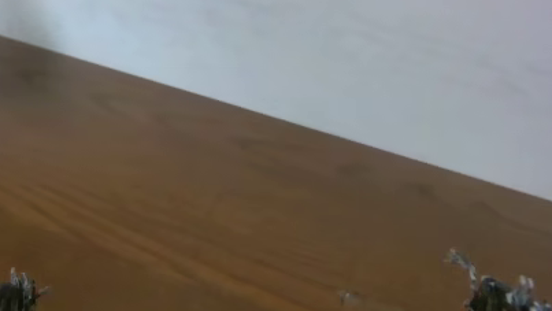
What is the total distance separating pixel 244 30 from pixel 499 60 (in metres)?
0.315

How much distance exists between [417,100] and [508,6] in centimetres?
14.3

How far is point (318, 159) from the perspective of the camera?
559mm

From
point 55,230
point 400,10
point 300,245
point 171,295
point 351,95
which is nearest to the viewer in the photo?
point 171,295

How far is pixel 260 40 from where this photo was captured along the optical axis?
0.600 m

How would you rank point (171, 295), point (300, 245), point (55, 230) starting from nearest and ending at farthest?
point (171, 295)
point (55, 230)
point (300, 245)

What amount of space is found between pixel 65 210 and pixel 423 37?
0.450 metres

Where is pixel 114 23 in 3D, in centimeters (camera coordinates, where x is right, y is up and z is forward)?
(-23.6, 19.2, 63.3)

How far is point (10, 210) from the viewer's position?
0.349 metres

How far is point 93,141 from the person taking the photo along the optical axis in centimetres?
47.2

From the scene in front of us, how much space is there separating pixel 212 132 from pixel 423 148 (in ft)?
0.933

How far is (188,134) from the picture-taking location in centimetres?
53.5

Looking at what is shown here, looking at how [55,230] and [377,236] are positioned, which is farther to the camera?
[377,236]

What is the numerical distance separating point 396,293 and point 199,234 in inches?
6.81

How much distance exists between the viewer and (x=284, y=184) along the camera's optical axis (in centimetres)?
48.8

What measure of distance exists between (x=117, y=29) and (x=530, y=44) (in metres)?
0.536

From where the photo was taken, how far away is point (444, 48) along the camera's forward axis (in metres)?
0.560

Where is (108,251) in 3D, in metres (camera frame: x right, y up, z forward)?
(-0.132, -0.075, 0.337)

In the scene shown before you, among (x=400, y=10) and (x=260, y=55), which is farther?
(x=260, y=55)

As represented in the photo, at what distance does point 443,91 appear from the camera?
58.1 centimetres

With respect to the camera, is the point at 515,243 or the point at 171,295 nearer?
the point at 171,295

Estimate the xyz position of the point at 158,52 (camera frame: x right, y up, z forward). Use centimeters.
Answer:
(-17.2, 14.9, 63.7)

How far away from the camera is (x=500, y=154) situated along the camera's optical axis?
60.0 cm
